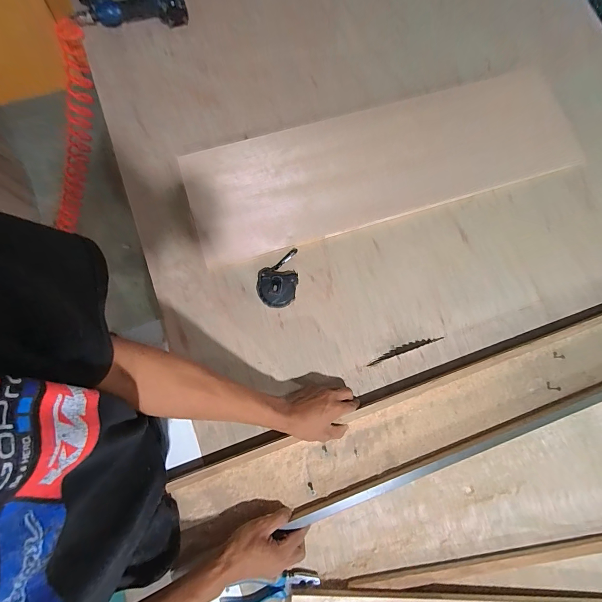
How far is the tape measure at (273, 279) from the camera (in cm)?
61.0
